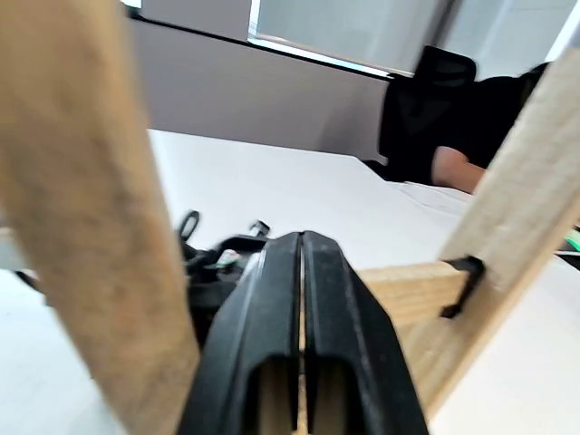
The crossbar at (411, 291) appears at a camera distance of 4.7 inches.
The distance from the camera to point (123, 156) is 2.7 inches.
From the crossbar at (411, 291) to point (123, 156) it is 4.6 inches.
As the crow flies, point (567, 53) to point (551, 167) is 1.8 inches.
Relative to the camera, point (536, 198) sits at a depth of 4.7 inches.
The straight-line distance between point (412, 191) and point (536, 198) is 22.6 inches.
Along the optical axis, point (412, 191) lies beyond point (567, 53) by 21.7 inches.
In this image, the depth of point (116, 196) is roughly 2.8 inches.
